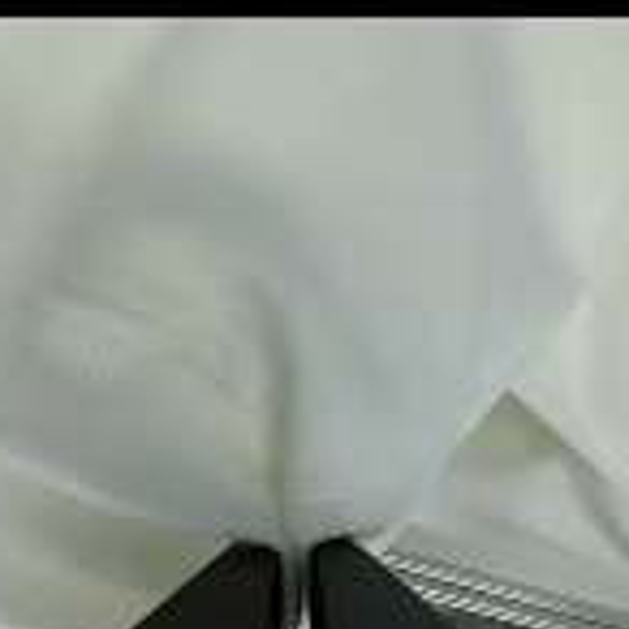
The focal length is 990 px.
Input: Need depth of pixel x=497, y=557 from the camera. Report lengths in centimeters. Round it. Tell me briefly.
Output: Pixel x=497, y=557 is at a depth of 39 centimeters.
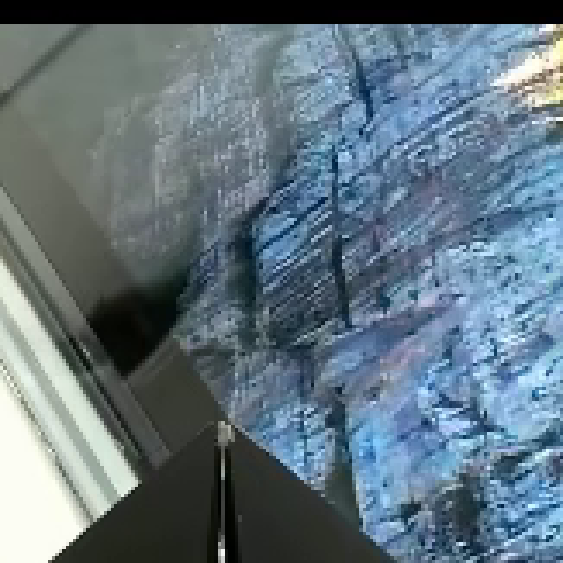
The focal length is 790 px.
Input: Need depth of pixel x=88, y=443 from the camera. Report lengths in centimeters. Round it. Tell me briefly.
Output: Pixel x=88, y=443 is at a depth of 49 centimeters.
